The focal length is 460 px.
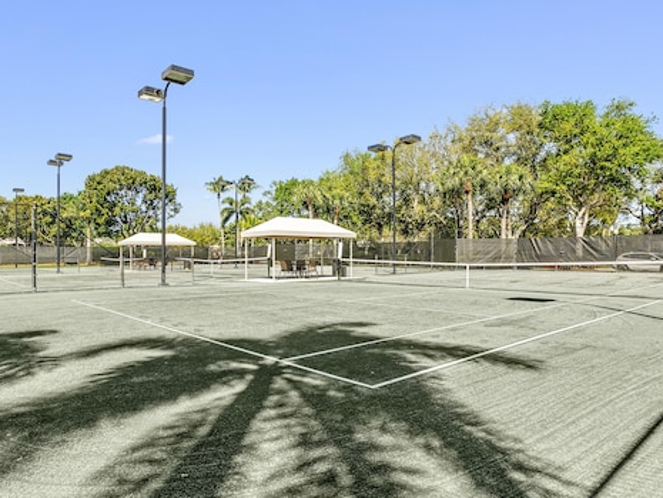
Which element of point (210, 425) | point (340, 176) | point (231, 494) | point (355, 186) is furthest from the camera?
point (340, 176)

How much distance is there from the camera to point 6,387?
15.6 feet

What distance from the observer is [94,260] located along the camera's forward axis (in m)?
49.0

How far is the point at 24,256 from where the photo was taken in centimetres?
4212

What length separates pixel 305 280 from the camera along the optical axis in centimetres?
2338

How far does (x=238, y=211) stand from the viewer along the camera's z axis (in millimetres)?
66958

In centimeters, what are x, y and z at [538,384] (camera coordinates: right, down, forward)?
(225, 149, 533)

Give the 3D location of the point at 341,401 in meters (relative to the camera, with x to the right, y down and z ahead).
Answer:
(0.08, 1.48, 4.54)

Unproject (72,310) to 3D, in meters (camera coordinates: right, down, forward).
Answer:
(-6.45, 1.52, 11.04)

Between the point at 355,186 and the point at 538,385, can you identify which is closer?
the point at 538,385

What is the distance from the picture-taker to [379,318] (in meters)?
10.2

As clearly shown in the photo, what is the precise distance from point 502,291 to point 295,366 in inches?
505

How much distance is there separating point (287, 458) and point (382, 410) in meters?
1.33

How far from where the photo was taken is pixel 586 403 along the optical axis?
4719 millimetres

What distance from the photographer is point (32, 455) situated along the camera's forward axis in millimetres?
3172

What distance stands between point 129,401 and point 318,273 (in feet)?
85.2

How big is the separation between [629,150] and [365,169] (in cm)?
2808

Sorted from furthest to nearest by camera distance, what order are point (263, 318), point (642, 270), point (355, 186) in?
1. point (355, 186)
2. point (642, 270)
3. point (263, 318)

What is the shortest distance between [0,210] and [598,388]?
87.3 m

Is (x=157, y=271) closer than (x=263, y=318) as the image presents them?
No

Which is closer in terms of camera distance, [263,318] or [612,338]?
[612,338]

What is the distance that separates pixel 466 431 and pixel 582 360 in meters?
3.54

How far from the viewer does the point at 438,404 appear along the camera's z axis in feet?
14.9
